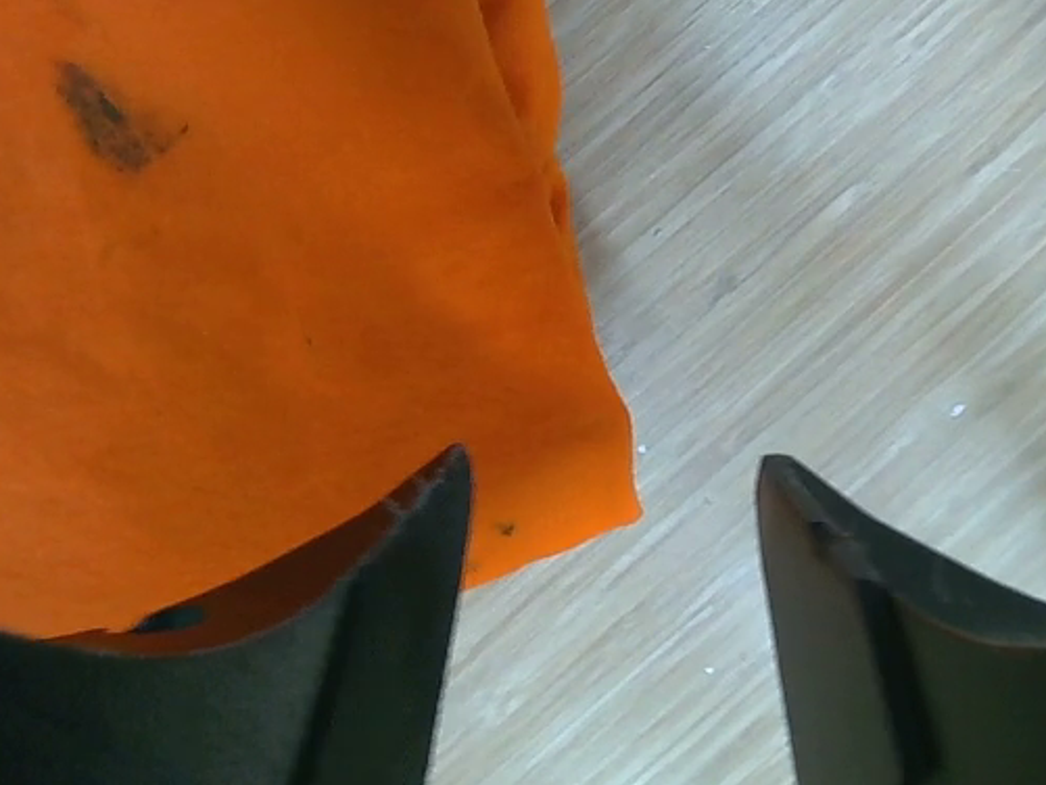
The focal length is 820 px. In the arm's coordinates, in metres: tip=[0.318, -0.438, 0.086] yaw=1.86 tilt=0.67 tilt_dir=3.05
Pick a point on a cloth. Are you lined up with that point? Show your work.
Cloth: pixel (276, 270)
Going straight down, the gripper lands at: (582, 416)
Gap right in the picture ≈ -0.059 m
Gap up in the picture ≈ 0.033 m
Picture right, in the arm's axes = (cos(yaw), sin(yaw)) = (cos(1.86), sin(1.86)) = (-0.285, 0.958)
Picture up, in the arm's axes = (-sin(yaw), cos(yaw)) = (-0.958, -0.285)
Move = gap right * picture right + gap up * picture up = -0.059 * (-0.285, 0.958) + 0.033 * (-0.958, -0.285) = (-0.015, -0.066) m
Goal = tip + move = (0.318, -0.438) + (-0.015, -0.066) = (0.303, -0.504) m
Length of the move = sqrt((-0.015)^2 + (-0.066)^2) = 0.068 m
Lined up (within 0.02 m)? 0.068 >= 0.02, so no
